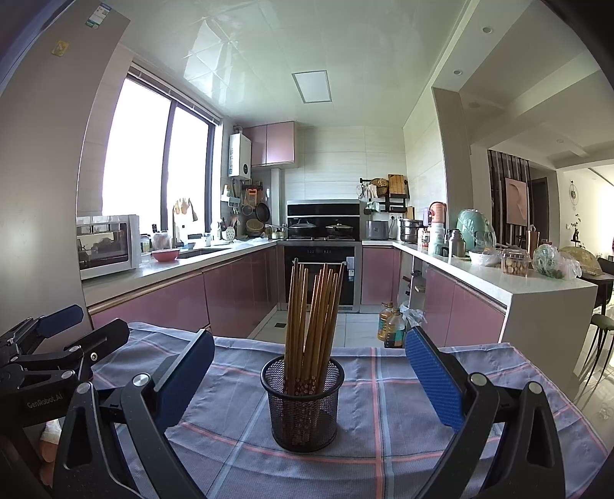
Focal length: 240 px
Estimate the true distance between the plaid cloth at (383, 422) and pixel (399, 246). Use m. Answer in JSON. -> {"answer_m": 1.95}
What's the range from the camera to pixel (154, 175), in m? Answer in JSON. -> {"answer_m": 1.49}
